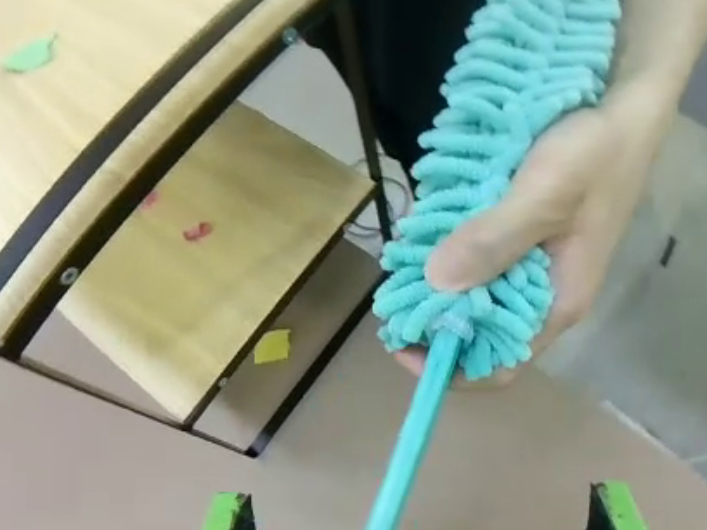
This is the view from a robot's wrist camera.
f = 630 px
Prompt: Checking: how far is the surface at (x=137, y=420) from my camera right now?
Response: 561 millimeters.

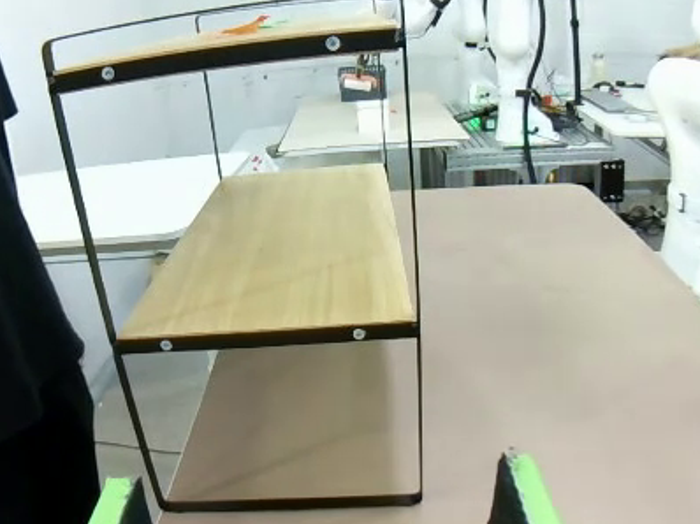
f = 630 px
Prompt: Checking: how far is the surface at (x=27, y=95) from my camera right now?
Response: 1959 millimeters.

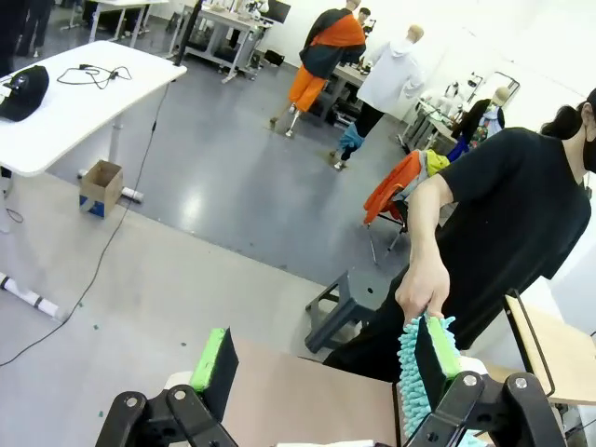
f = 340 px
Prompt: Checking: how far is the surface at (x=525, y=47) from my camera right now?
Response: 3739 millimeters.

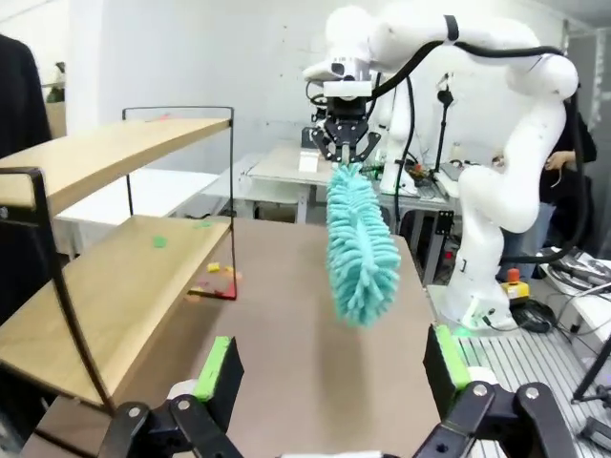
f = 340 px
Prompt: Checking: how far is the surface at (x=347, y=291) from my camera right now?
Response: 327 millimeters.

